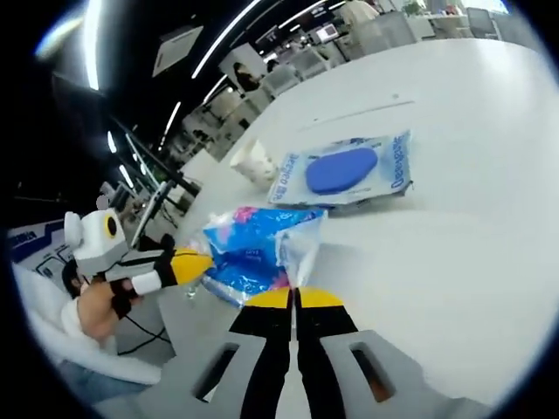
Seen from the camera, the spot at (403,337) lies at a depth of 9 centimetres.
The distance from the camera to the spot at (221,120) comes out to 460 centimetres.
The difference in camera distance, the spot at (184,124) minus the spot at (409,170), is 417 centimetres.
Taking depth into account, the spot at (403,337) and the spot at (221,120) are 552 centimetres apart.
